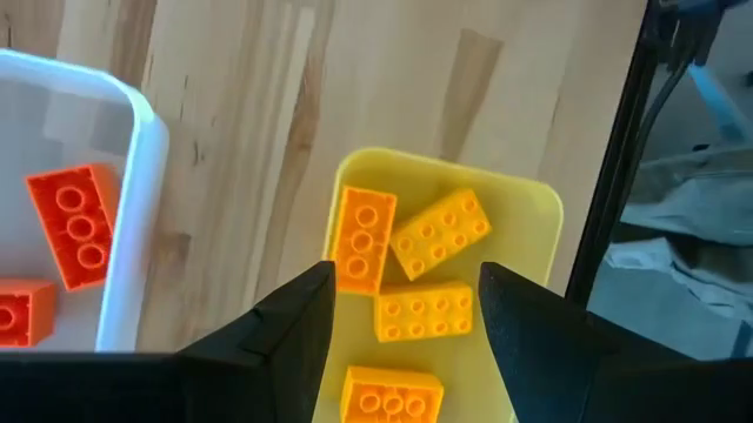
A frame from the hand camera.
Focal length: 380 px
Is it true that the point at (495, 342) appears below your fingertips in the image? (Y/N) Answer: Y.
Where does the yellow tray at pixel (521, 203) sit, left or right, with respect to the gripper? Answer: Going by the photo, right.
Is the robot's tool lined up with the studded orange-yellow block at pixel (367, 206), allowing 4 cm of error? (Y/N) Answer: Y
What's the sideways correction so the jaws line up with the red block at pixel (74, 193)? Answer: That's 17.6 cm left.
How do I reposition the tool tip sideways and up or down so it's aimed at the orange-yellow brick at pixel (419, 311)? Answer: I'd say 1.6 cm right and 8.8 cm down.
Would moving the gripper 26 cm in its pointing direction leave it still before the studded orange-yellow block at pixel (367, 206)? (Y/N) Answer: N
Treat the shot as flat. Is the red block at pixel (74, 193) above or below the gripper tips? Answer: The red block at pixel (74, 193) appears above the gripper tips in the shot.
